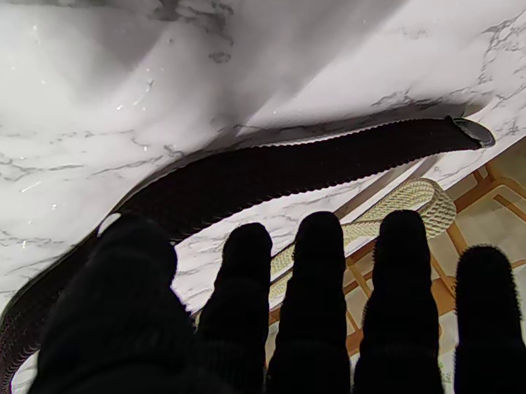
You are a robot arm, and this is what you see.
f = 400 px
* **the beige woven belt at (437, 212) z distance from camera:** 322 mm
